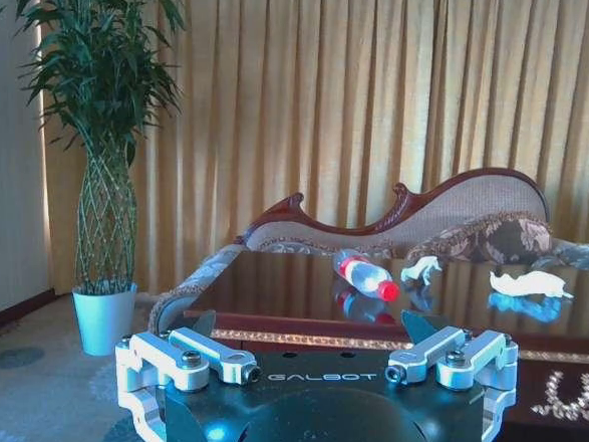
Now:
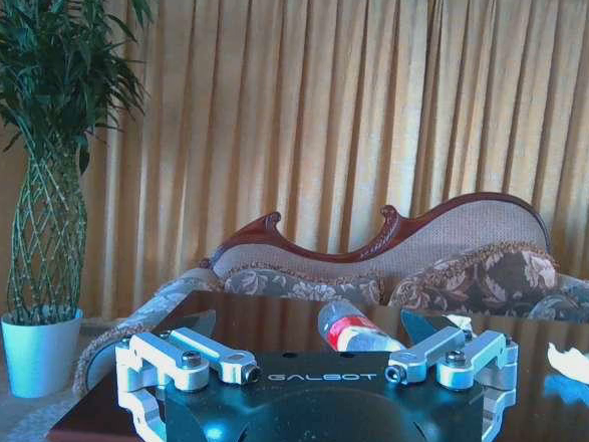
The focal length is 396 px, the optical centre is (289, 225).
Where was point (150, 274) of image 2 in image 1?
[189, 252]
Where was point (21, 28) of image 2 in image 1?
[78, 45]
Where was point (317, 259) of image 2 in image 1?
[337, 233]
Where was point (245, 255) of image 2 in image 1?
[273, 231]
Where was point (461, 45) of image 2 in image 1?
[466, 30]
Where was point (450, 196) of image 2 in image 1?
[458, 172]
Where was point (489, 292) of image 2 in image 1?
[489, 256]
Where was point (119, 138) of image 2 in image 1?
[157, 132]
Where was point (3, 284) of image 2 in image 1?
[68, 263]
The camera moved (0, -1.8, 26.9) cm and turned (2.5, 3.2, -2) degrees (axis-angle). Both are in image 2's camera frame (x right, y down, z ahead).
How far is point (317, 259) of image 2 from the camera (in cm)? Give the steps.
Match in image 1: (337, 233)
Lens distortion: small
Without the rotation = (337, 233) rotated by (-2.5, -3.2, 2) degrees = (314, 252)
Shift in y = 252 - 259 = -7 px, too small to triangulate
Depth by eye ≈ 192.5 cm
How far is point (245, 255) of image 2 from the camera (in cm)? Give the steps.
Match in image 1: (273, 231)
Lens distortion: small
Without the rotation = (273, 231) rotated by (-2.5, -3.2, 2) degrees = (250, 247)
Shift in y = 247 - 255 = -8 px, too small to triangulate
Depth by eye ≈ 186.7 cm
